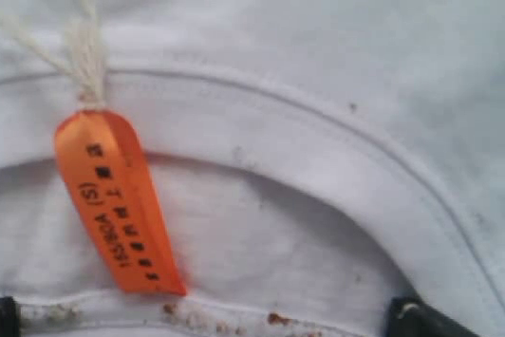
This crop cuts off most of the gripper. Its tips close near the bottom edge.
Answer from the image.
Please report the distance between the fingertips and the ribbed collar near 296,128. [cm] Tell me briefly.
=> It measures 5.5 cm.
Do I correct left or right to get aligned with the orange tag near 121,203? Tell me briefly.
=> left
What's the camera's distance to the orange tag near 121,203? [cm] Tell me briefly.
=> Close to 9.7 cm.
